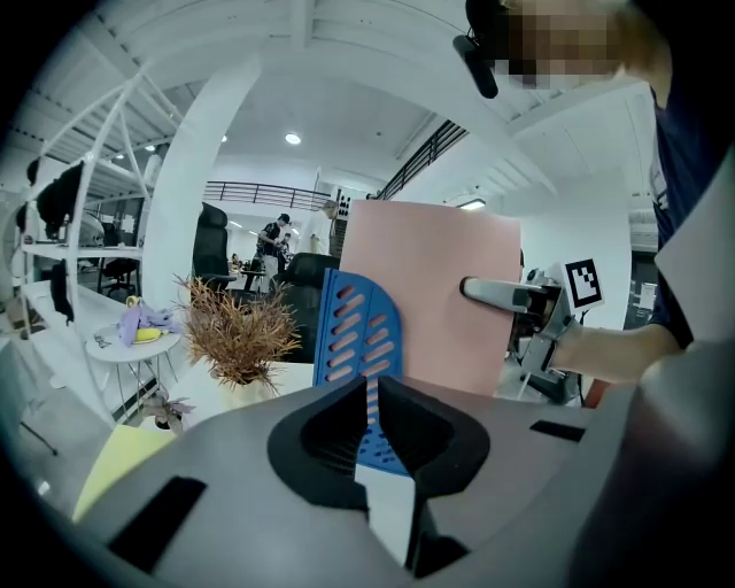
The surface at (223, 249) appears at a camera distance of 1.227 meters.
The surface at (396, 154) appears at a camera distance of 4.521 meters.
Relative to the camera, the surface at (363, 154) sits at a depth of 4.690 meters.
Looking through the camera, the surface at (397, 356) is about 0.190 meters away.
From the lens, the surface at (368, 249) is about 0.210 meters away.
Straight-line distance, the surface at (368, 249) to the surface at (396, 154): 6.202 meters.
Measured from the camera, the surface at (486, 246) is 0.187 meters away.
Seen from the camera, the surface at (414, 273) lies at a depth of 0.199 meters.
